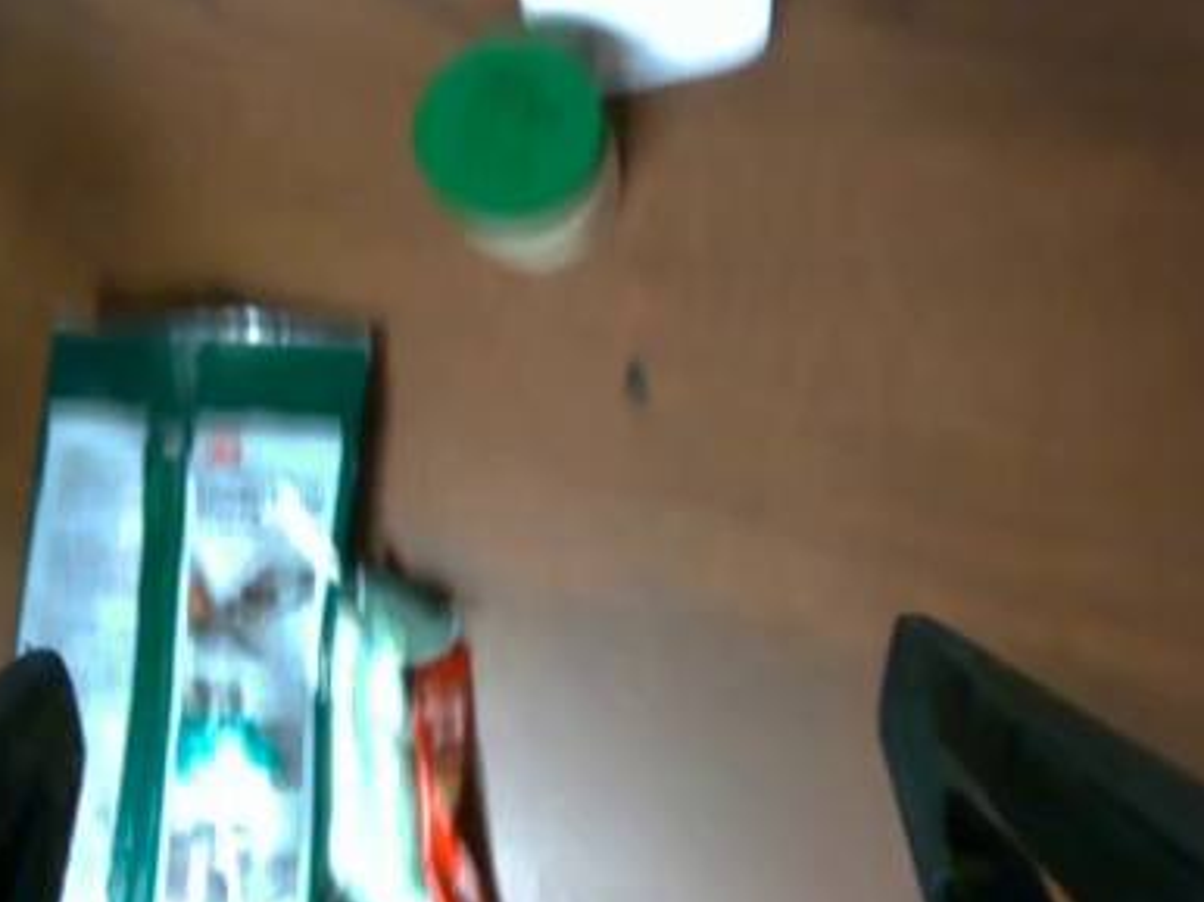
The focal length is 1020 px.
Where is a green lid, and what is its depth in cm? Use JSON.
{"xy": [509, 113], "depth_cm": 33.6}
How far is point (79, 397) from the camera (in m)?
0.42
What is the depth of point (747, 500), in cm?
39.0
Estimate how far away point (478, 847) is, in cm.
40.1
